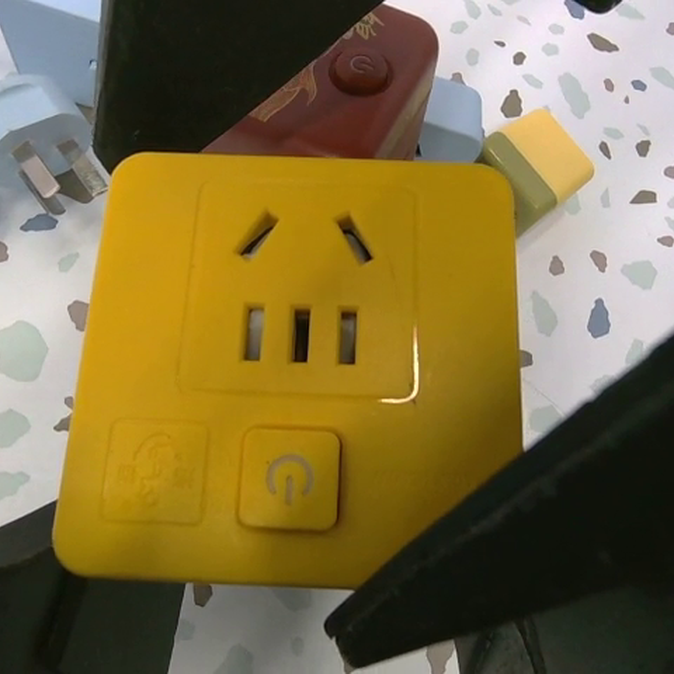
Which side of the pale-blue three-pin plug, right or left in the camera view, faces away from the red-brown socket block at (344, 77)? Answer in JSON.
Answer: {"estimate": "left"}
From the camera's perspective, if the gripper moves sideways to knock the pale-blue three-pin plug aside, is the gripper side farthest from the pale-blue three-pin plug its left or right? Answer in JSON.
Answer: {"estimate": "right"}
To start with the rightmost of the two items in the image, which should the arm pick up, the pale-blue block at (452, 120) or the yellow socket cube at (295, 365)? Answer in JSON.
Answer: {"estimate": "the pale-blue block"}
Which side of the yellow socket cube at (295, 365) would I tap, right or left as seen in the image, to move it farther from the pale-blue block at (452, 120)? Answer in JSON.
Answer: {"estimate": "right"}
Would the red-brown socket block at (344, 77) need a longer hook than the yellow socket cube at (295, 365) to pull it in to the camera? Answer in JSON.
Answer: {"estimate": "yes"}
If this image were a map with north pointing up, which of the yellow socket cube at (295, 365) or the pale-blue block at (452, 120) would lie further north? Answer in JSON.
Answer: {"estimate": "the pale-blue block"}
